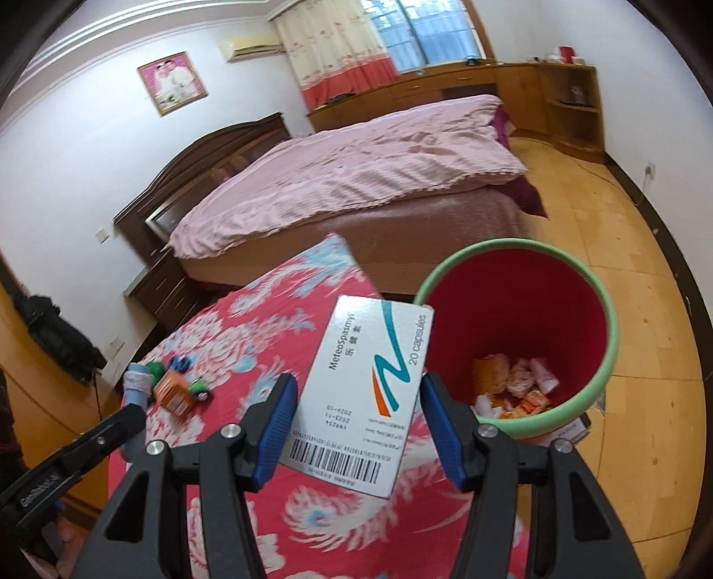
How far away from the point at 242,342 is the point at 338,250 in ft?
0.66

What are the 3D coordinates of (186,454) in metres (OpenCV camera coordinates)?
(-0.054, 0.046, 0.065)

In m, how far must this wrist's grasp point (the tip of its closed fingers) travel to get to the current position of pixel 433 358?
0.26

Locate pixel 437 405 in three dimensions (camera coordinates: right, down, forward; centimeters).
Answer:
(3.0, 3.5, 9.4)

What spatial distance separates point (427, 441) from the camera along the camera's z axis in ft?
0.59

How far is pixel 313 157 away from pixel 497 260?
1558 mm

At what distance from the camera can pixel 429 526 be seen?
0.14m

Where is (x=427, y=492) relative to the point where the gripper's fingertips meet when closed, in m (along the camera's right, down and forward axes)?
(0.047, 0.090, 0.024)

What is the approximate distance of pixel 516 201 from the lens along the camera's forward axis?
579mm

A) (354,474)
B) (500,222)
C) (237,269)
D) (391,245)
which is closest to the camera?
(354,474)

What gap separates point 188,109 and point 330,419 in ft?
9.19

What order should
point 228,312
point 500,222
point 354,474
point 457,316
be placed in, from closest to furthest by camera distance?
point 354,474, point 457,316, point 228,312, point 500,222

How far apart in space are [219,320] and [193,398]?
0.17m

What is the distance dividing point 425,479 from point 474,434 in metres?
0.12

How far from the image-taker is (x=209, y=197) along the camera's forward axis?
1.74 metres

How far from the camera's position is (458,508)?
13.6 centimetres

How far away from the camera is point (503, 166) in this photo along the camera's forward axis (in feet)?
1.73

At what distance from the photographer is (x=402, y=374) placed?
11.0 cm

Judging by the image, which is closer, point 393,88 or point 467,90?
point 467,90

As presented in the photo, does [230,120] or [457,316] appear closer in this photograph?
[457,316]

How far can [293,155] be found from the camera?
1845 mm

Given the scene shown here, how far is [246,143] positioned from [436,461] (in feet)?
9.44

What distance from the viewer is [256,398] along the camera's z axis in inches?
10.83

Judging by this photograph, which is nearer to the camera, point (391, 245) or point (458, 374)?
point (458, 374)

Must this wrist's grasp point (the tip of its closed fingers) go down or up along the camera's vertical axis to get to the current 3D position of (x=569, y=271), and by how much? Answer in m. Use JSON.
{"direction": "up", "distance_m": 0.083}

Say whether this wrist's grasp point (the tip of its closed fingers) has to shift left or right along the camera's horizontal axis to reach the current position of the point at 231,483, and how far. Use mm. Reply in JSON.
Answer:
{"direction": "left", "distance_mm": 33}

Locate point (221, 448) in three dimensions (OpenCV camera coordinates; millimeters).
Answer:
(-40, 41, 66)
